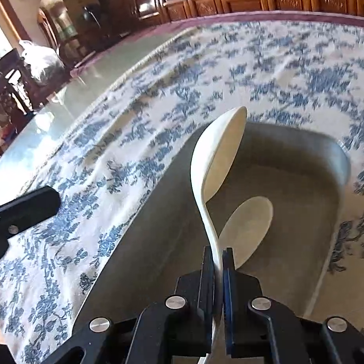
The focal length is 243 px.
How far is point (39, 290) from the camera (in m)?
0.21
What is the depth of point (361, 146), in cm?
20.5
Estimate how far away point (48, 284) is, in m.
0.21
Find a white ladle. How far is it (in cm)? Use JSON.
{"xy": [215, 154], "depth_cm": 12.8}
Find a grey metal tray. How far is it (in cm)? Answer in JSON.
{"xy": [337, 183], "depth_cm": 17.2}
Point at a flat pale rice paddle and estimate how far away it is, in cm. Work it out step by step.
Position in the image: (251, 226)
Edge pixels: (229, 218), (262, 240)
Size in pixels = sqrt((262 - 229)^2 + (240 - 218)^2) = 40 px
Actual size ≈ 2.9 cm
Distance = focal length * actual size / size in pixels = 243 * 2.9 / 40 = 17.6 cm
